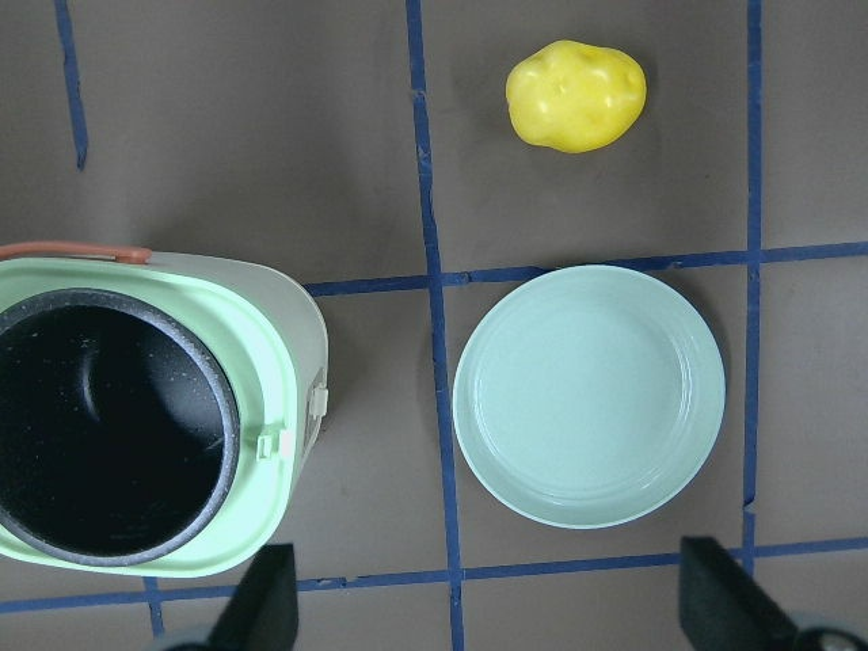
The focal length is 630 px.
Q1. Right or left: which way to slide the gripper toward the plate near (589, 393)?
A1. right

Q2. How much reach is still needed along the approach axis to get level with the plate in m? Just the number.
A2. 0.318

